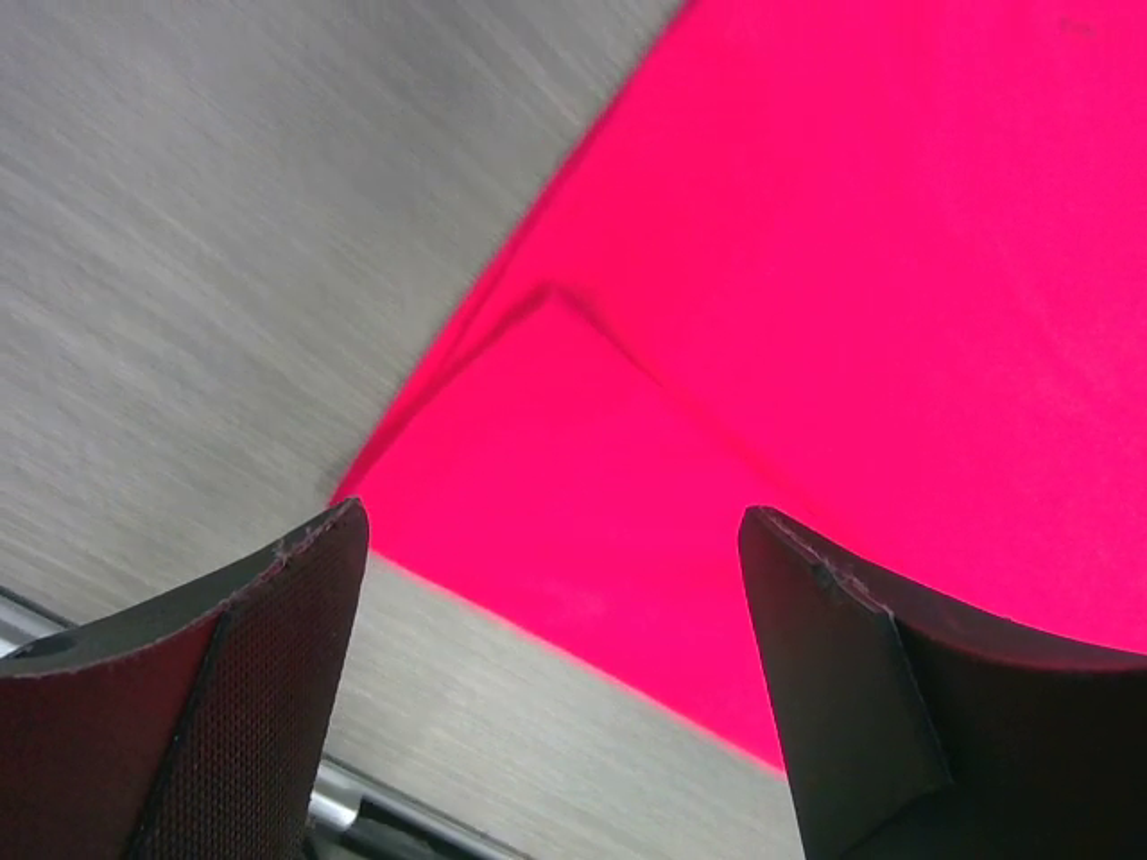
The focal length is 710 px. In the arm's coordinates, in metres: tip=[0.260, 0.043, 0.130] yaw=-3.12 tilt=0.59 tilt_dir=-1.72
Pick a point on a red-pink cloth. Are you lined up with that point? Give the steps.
Red-pink cloth: pixel (827, 282)
Spot straight below the gripper: (524, 390)
Error right in the picture ≈ 0.113 m
Error up in the picture ≈ 0.040 m
Picture right, in the arm's axes = (cos(yaw), sin(yaw)) = (cos(-3.12), sin(-3.12)) = (-1.000, -0.022)
Picture up, in the arm's axes = (-sin(yaw), cos(yaw)) = (0.022, -1.000)
Move = error right · picture right + error up · picture up = 0.113 · (-1.000, -0.022) + 0.040 · (0.022, -1.000) = (-0.112, -0.042) m
Goal = tip + move = (0.260, 0.043) + (-0.112, -0.042) = (0.148, 0.001) m
Length of the move = √((-0.112)² + (-0.042)²) = 0.120 m
Lined up (within 0.02 m)? 0.120 ≥ 0.02, so no
